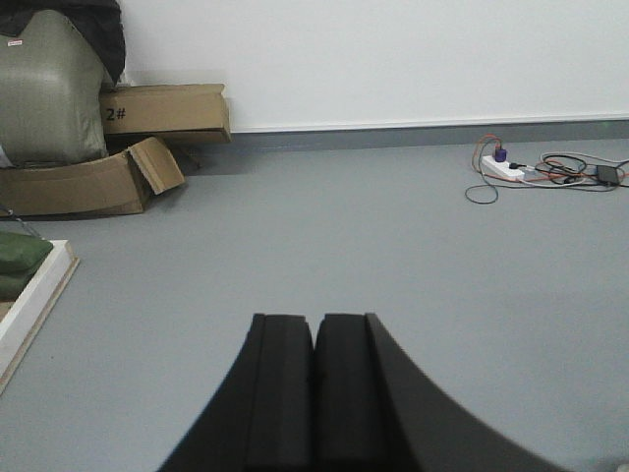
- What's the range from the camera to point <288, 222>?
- 187.8 centimeters
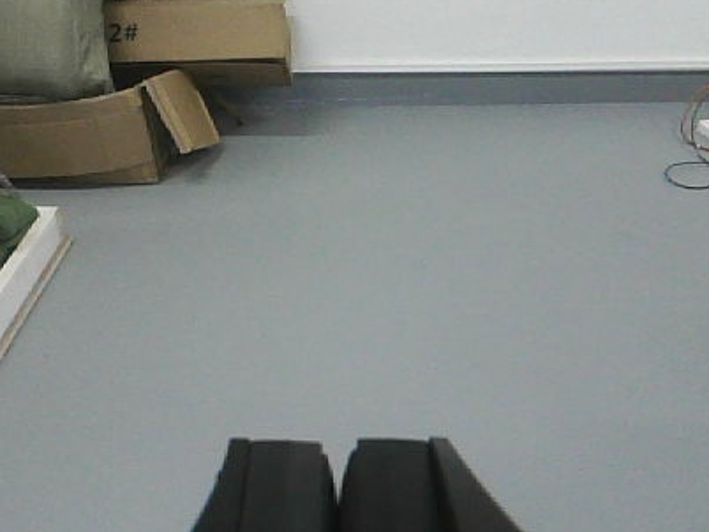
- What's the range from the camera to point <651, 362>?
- 162.1 centimeters
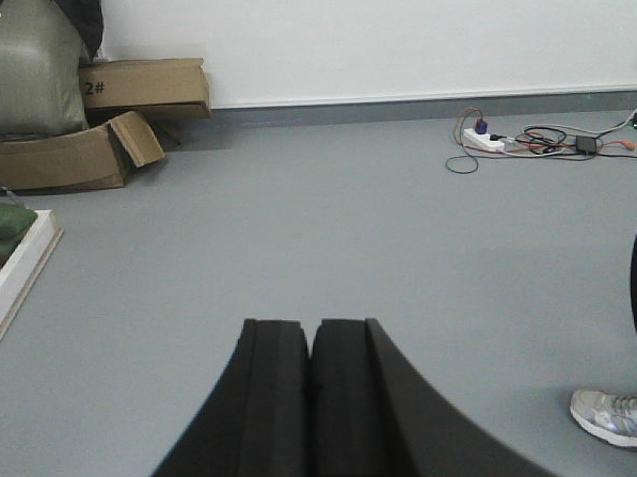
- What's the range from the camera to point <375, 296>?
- 153.5 centimeters
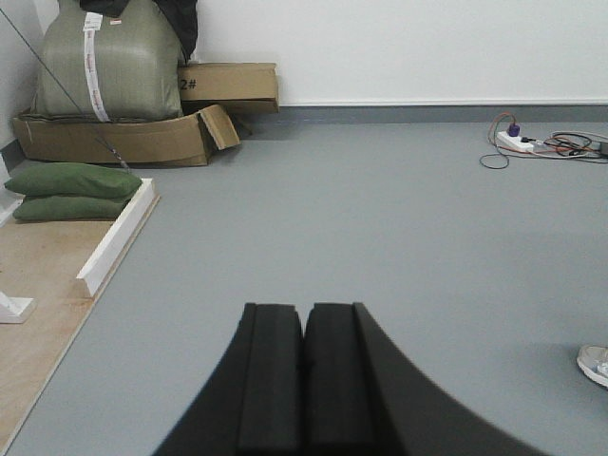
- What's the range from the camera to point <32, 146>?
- 226.9 centimeters
